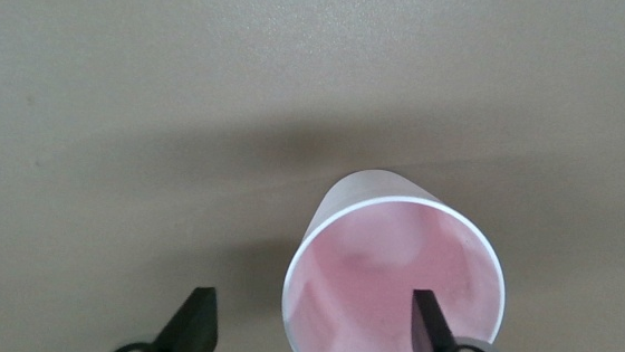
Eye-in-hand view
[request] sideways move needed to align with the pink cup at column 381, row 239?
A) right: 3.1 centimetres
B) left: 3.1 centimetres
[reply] A
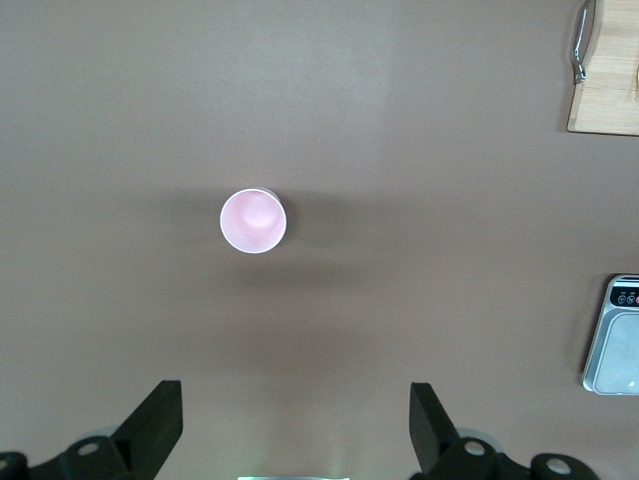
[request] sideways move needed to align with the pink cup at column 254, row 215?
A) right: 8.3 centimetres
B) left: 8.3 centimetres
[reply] B
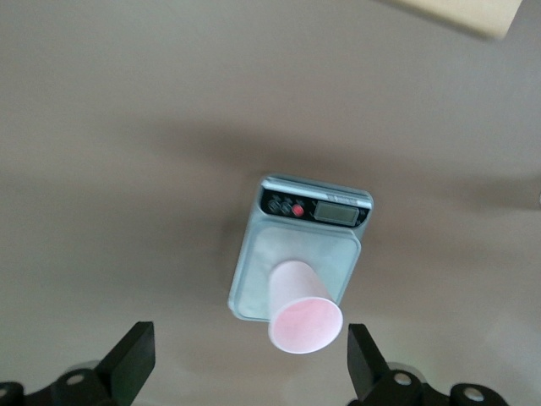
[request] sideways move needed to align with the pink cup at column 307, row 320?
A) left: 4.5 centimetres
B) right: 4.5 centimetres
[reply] B
